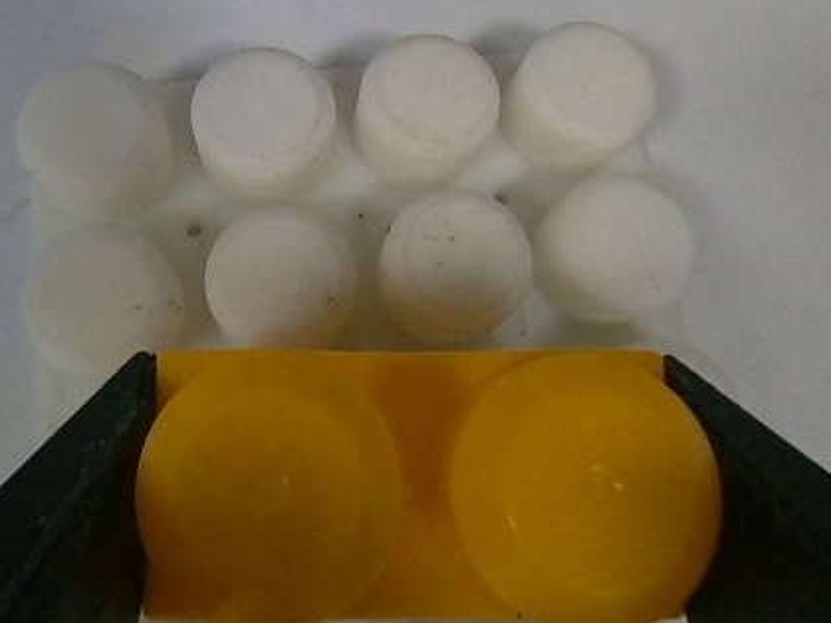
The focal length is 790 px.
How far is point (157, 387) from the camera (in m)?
0.091
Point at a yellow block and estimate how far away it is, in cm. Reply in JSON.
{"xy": [467, 487], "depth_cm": 7.8}
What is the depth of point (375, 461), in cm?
7.7
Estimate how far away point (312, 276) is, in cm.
13.6
